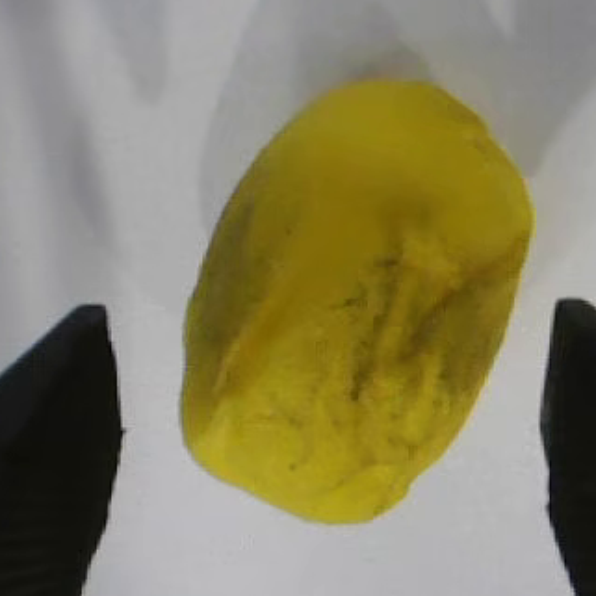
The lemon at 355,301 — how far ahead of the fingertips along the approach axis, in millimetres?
~7 mm
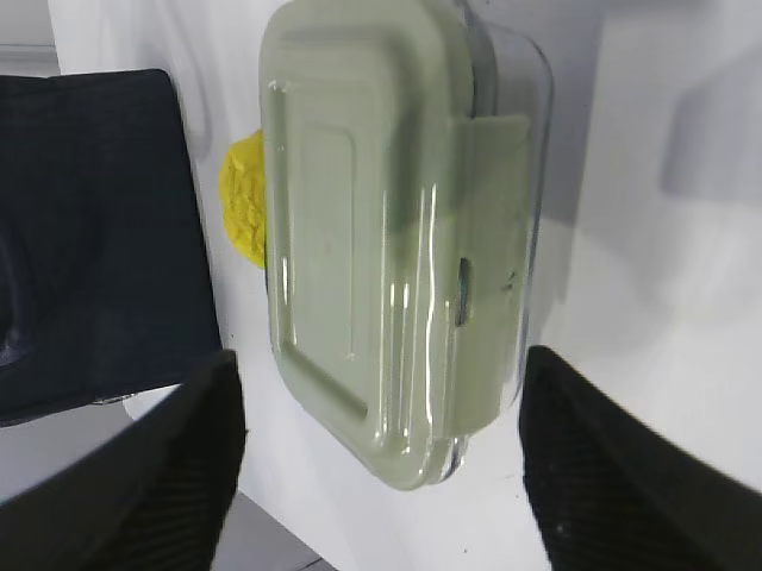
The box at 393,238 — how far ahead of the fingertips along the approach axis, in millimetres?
~40 mm
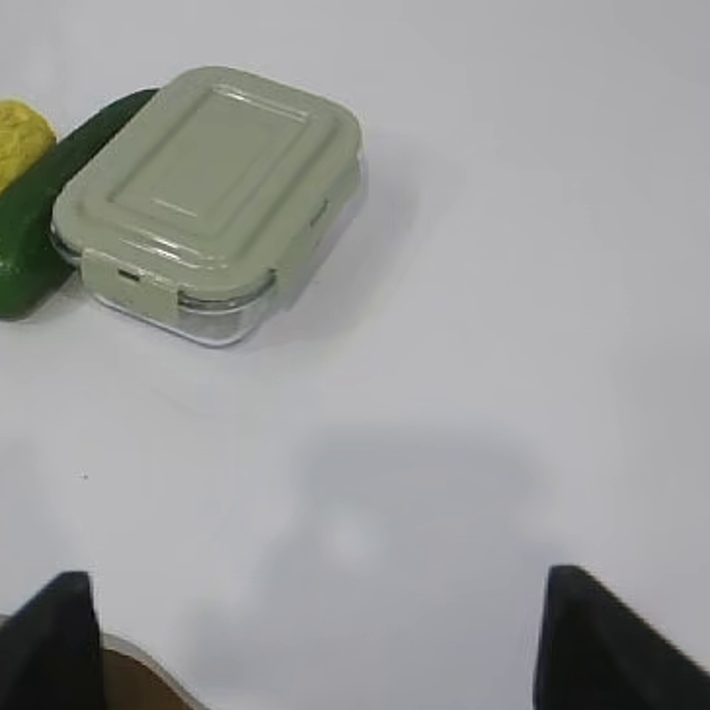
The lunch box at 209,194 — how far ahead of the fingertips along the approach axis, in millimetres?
~318 mm
